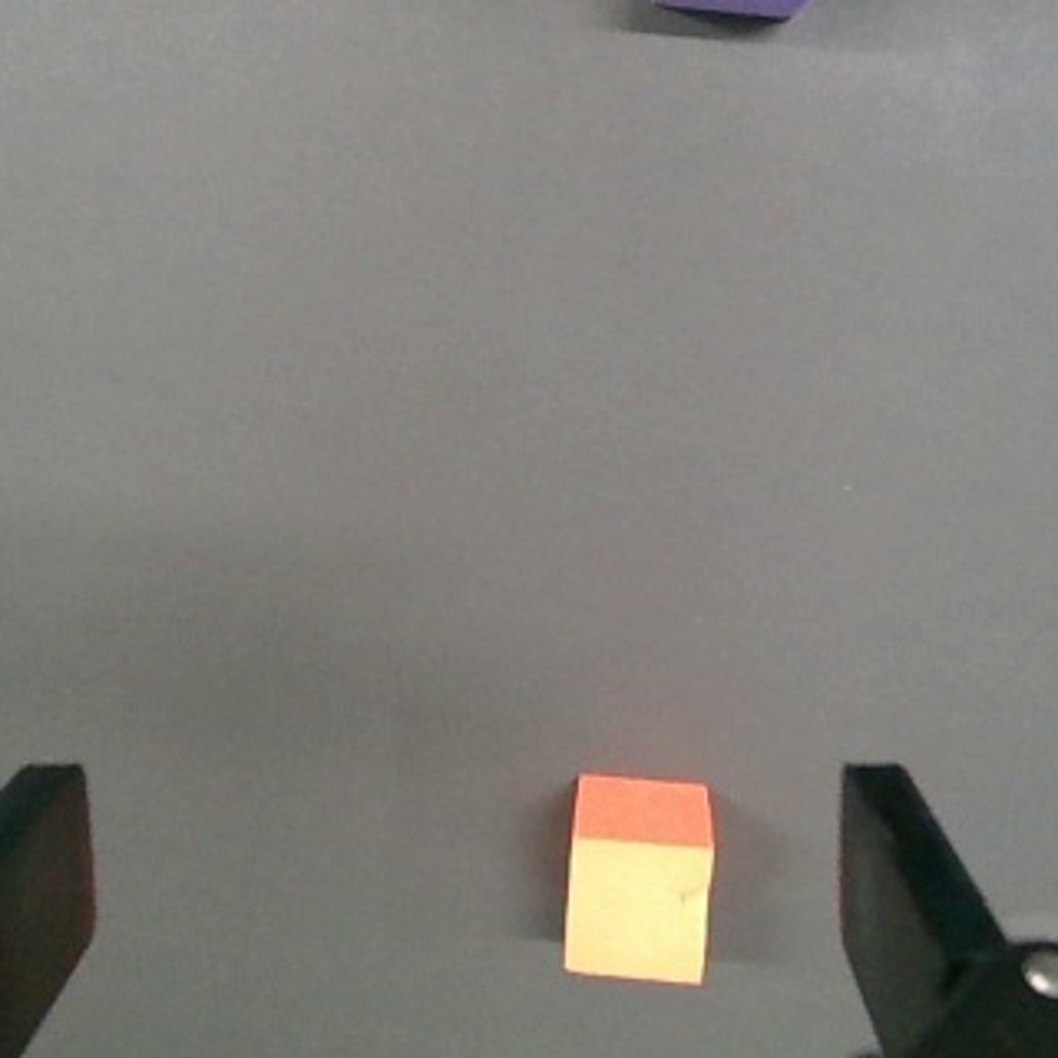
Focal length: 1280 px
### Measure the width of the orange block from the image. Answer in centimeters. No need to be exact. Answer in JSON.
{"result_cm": 6}

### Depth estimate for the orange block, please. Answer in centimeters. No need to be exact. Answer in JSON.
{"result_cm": 55}

